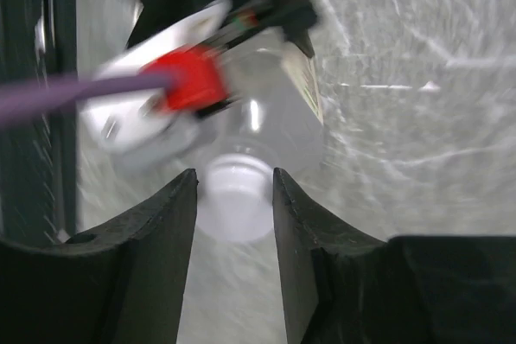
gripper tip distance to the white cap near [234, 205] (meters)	0.013
